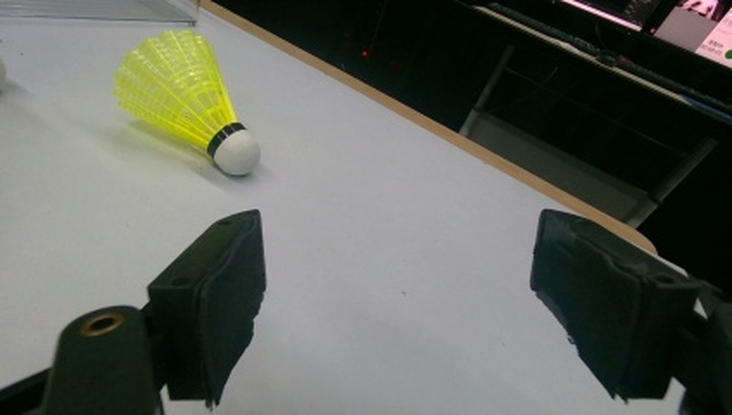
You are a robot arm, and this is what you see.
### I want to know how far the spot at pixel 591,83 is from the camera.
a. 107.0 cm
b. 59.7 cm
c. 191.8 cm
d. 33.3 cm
a

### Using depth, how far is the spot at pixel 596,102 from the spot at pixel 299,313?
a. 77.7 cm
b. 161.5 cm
b

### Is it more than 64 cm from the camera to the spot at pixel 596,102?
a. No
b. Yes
b

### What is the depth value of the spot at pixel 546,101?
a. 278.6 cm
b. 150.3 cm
b

